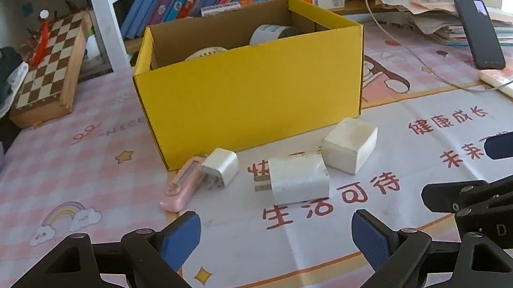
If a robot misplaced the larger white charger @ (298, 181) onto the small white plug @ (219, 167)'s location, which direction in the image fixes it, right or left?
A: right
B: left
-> A
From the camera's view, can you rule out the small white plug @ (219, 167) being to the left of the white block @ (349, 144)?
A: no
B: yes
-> A
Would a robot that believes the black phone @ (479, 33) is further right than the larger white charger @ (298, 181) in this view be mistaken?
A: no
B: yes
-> A
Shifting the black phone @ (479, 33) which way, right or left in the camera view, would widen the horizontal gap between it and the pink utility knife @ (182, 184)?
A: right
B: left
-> A
